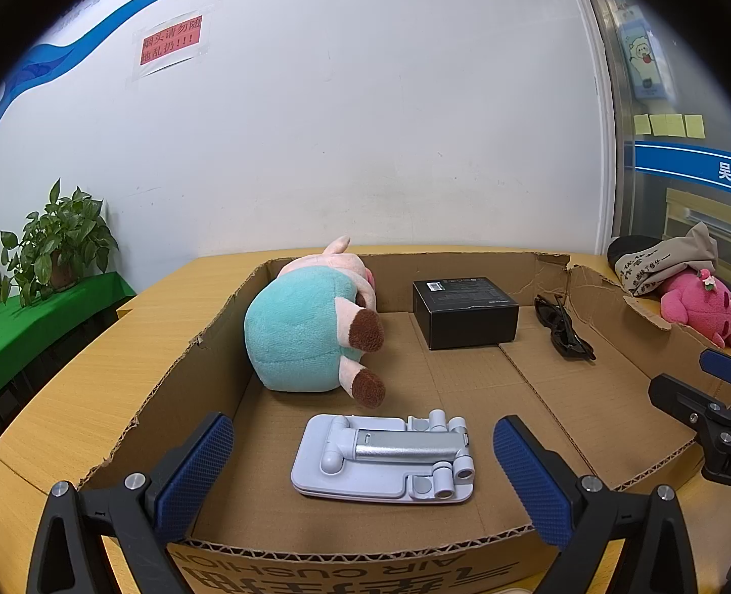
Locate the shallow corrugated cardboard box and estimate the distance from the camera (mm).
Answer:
column 537, row 373, 260 millimeters
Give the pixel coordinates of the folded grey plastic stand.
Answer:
column 385, row 457
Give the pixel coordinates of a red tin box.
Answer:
no red tin box in this image
